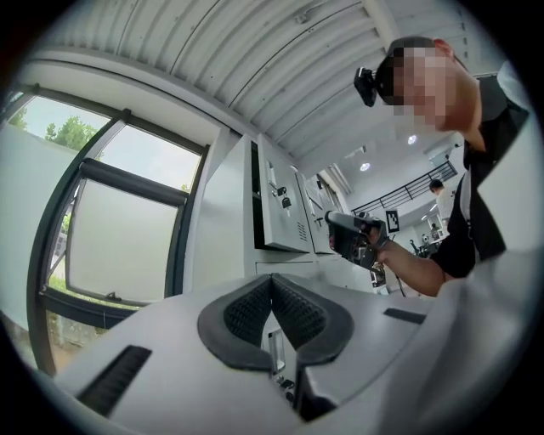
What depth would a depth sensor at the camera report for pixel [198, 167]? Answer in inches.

40.5in

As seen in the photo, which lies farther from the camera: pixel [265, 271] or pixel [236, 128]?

pixel [236, 128]

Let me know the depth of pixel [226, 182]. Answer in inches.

17.3in

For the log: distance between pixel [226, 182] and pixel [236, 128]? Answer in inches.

43.7in

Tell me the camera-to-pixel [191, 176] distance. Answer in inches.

39.8in

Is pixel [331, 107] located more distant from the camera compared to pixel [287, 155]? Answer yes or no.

no

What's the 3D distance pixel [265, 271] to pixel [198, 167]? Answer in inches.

44.6in

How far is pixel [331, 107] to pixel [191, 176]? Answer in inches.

67.3in

